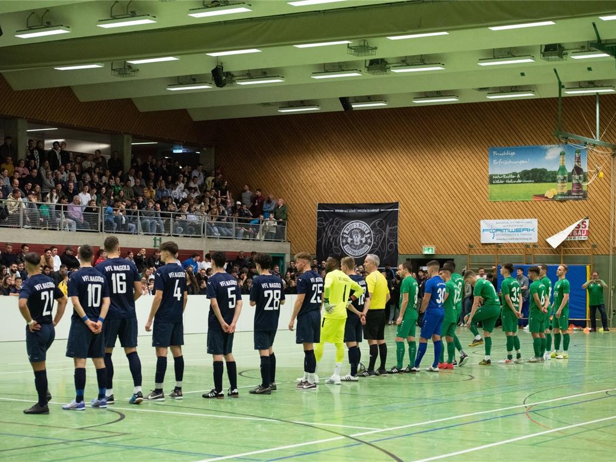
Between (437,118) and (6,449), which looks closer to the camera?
(6,449)

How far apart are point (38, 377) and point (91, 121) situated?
25.6 meters

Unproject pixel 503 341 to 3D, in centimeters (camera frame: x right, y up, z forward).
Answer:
(578, -327, 2533)

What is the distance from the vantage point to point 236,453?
793cm

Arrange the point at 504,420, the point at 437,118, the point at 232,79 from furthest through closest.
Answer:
the point at 437,118 > the point at 232,79 > the point at 504,420

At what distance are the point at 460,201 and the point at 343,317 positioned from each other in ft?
74.4

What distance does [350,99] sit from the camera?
34897 mm

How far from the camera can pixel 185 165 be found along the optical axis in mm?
40188

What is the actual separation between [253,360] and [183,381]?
14.1 ft

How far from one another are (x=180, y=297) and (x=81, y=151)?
27508 millimetres

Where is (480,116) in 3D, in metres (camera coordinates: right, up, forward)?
(7.06, 4.70, 35.15)

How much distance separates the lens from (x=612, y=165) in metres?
32.6

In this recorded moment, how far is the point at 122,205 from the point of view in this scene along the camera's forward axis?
3011 cm

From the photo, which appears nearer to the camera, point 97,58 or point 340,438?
point 340,438

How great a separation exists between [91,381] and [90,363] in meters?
2.59

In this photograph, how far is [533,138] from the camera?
1342 inches

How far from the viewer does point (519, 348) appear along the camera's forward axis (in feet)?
59.4

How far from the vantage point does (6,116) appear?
102 feet

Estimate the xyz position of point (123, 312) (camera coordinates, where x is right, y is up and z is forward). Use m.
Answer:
(-2.37, -1.04, 11.06)

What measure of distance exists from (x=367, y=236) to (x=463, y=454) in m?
28.9

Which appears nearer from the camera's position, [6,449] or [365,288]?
[6,449]

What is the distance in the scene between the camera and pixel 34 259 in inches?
397

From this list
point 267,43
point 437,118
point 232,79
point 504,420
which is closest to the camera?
point 504,420
